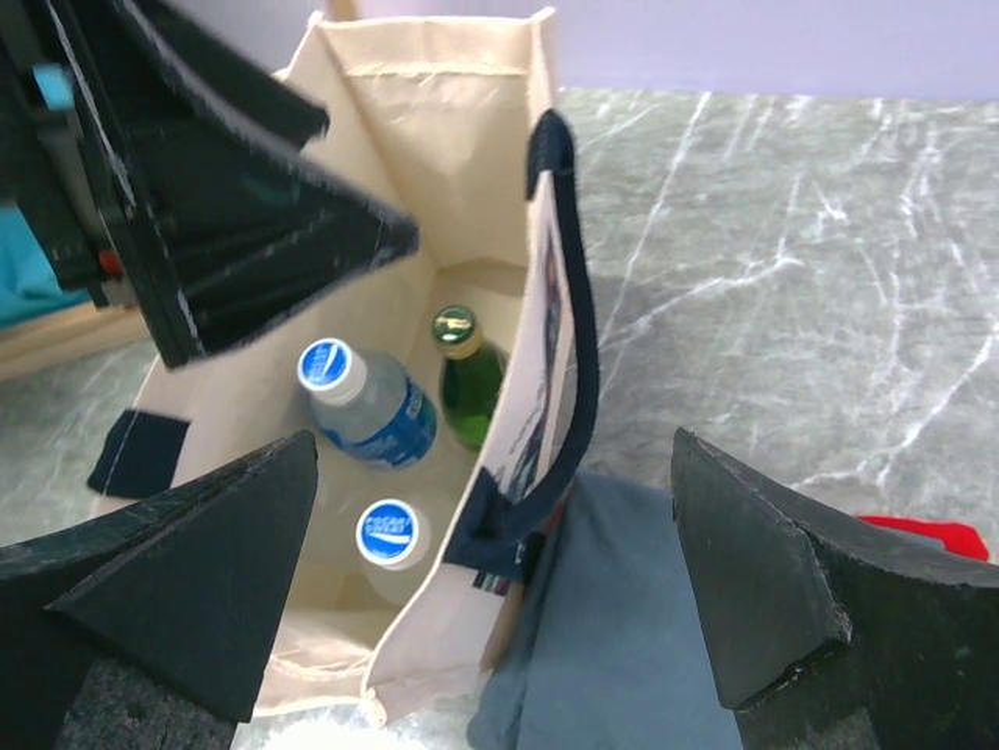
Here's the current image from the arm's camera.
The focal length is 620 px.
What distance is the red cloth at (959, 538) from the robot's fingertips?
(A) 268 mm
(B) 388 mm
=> (B)
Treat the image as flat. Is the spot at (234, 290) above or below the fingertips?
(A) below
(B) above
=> (B)
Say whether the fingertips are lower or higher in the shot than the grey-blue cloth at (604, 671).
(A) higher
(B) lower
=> (A)
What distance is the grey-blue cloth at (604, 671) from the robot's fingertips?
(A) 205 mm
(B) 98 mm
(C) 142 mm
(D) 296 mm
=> (D)
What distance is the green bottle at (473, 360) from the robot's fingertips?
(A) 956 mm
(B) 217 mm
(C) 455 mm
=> (B)
